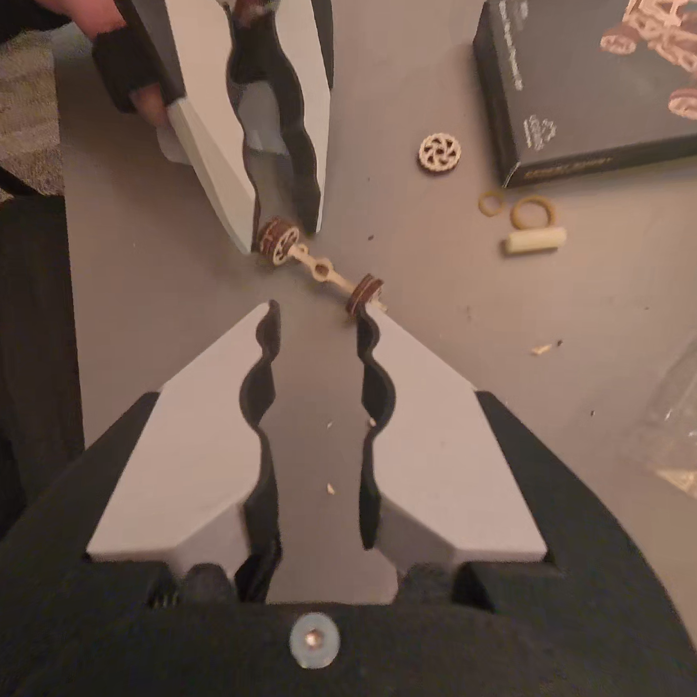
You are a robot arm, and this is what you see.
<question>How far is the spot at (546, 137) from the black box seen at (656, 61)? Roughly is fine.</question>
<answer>59 millimetres</answer>
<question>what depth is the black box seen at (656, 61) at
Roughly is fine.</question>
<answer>202 millimetres</answer>
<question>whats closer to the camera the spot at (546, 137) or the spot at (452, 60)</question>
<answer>the spot at (546, 137)</answer>
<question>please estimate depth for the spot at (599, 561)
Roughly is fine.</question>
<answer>65 millimetres</answer>
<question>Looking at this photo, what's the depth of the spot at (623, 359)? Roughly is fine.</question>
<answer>206 millimetres</answer>
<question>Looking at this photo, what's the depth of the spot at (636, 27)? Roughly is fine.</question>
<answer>205 millimetres</answer>
